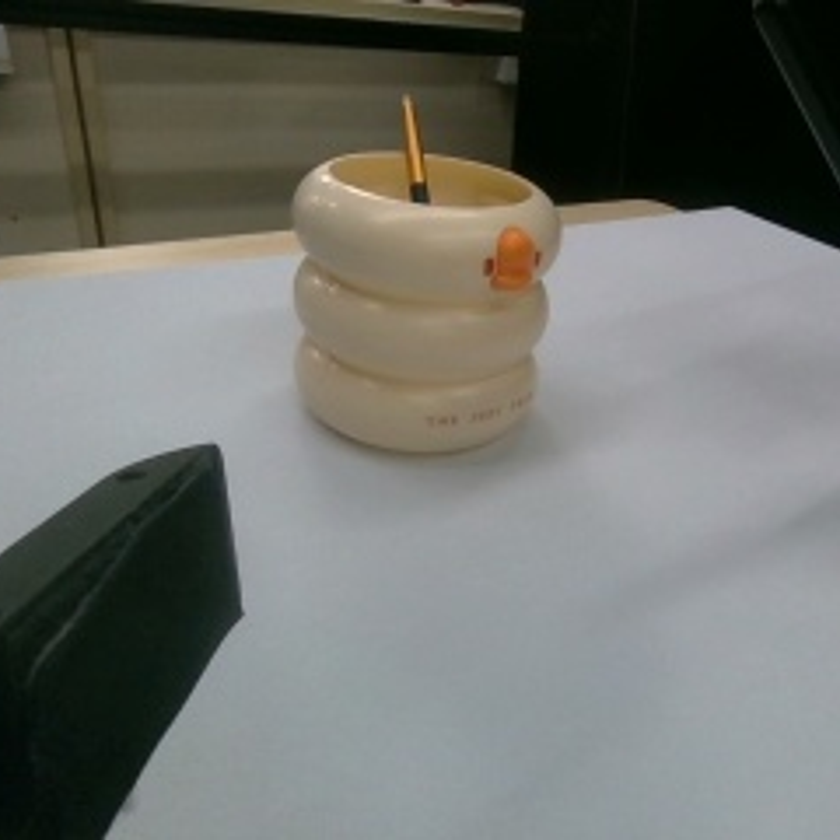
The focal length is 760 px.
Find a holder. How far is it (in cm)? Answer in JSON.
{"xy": [418, 316], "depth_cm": 27.0}
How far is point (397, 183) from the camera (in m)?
0.32
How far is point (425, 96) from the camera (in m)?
1.71
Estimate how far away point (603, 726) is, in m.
0.21
